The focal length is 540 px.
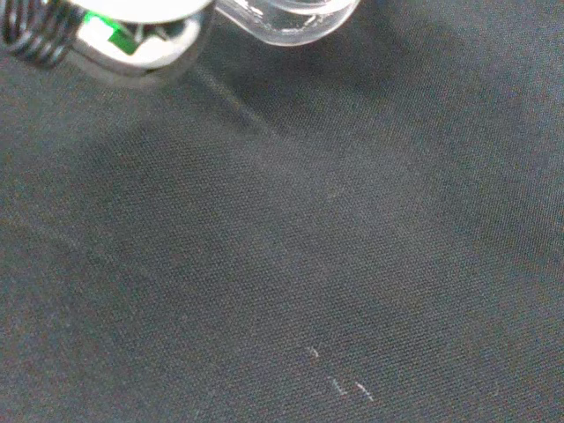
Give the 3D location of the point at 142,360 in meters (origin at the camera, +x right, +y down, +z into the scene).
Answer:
(-0.032, 0.034, 0.124)

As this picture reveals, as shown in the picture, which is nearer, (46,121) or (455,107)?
(46,121)

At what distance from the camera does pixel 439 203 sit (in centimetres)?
15.2

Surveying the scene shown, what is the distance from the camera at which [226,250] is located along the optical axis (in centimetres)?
13.6

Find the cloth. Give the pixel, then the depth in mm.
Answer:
(309, 246), 140 mm

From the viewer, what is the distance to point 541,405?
0.139m

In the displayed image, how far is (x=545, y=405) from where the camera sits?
0.139 m

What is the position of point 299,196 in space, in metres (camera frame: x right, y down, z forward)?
(0.004, -0.004, 0.144)

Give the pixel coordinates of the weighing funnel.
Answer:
(287, 19)

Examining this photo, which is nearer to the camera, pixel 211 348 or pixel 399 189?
pixel 211 348

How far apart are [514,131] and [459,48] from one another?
3.2cm

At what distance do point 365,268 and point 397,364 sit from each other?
0.99 inches

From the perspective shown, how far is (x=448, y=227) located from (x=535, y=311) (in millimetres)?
32

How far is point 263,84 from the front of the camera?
6.02 inches

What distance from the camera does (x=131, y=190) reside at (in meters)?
0.136

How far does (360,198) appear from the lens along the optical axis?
14.8 centimetres

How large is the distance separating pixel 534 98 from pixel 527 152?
0.020 meters

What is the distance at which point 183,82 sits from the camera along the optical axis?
14.8 centimetres
